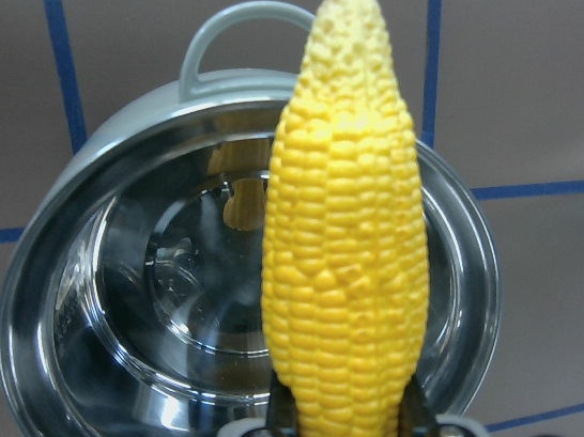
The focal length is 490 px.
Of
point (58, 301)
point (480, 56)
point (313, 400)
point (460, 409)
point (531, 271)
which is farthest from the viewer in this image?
point (531, 271)

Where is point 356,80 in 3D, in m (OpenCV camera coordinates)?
(0.016, -0.033, 0.119)

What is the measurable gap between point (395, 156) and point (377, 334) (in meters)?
0.045

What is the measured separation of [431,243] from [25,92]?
0.838ft

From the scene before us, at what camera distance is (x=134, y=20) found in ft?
0.985

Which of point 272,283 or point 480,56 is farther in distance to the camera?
point 480,56

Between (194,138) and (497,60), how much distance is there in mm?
250

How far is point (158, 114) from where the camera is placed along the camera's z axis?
0.658ft

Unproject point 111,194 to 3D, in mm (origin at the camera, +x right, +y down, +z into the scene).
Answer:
(-74, -10, 205)

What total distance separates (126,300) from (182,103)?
15.5 centimetres

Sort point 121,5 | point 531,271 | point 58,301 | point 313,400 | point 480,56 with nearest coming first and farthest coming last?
point 313,400, point 58,301, point 121,5, point 480,56, point 531,271

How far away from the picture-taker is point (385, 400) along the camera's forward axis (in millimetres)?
129

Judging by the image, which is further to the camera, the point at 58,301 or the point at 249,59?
the point at 249,59

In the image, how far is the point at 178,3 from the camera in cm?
30.1

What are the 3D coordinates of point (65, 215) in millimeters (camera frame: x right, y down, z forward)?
(-91, -1, 201)

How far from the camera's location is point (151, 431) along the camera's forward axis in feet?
0.930

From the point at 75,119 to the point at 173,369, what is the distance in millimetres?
170

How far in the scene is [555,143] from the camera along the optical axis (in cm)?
37.8

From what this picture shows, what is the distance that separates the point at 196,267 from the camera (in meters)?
0.322

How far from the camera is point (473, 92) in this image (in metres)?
0.353

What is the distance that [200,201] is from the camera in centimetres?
30.5

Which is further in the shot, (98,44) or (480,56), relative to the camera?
(480,56)
